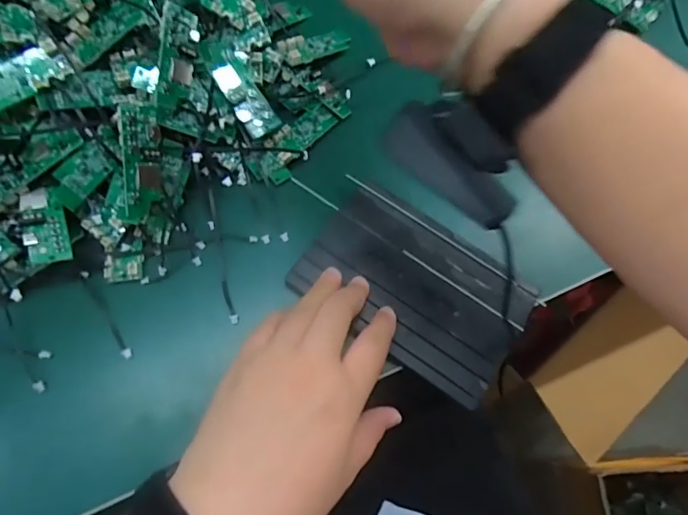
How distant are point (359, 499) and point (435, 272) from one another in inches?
7.36

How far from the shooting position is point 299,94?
373 mm

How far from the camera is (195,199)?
0.33 meters

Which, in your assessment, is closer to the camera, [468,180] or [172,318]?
[468,180]

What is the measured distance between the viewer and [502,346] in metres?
0.31

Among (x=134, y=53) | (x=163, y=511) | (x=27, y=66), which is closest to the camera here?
(x=163, y=511)

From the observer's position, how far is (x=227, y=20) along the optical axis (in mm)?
352

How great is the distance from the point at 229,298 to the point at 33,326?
12.1cm

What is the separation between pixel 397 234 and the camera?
1.103 feet

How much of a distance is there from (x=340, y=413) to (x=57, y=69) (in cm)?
26.7

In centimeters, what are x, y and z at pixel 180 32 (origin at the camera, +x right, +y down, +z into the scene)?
(-11.0, -15.1, 31.8)

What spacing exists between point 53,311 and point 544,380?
2.037 ft

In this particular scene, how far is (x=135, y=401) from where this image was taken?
297 mm

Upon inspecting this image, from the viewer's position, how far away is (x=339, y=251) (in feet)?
1.09

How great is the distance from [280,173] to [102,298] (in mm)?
149

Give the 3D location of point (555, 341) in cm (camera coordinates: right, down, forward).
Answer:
(30.0, 11.9, 67.2)

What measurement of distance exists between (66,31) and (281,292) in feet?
0.72

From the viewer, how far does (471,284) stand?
1.077 ft

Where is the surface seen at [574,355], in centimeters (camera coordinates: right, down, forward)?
(32.1, 13.6, 66.2)

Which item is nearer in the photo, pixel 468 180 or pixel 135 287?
pixel 468 180

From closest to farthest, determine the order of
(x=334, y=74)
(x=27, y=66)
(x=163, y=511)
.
(x=163, y=511), (x=27, y=66), (x=334, y=74)

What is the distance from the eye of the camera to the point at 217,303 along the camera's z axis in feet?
1.05

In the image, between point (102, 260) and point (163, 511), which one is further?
point (102, 260)
